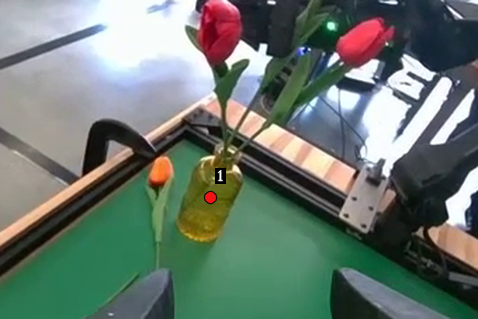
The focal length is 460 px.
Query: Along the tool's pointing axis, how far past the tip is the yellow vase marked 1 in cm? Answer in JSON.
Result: {"result_cm": 43.3}
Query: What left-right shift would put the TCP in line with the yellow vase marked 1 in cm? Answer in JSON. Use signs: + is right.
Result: {"right_cm": -1.3}
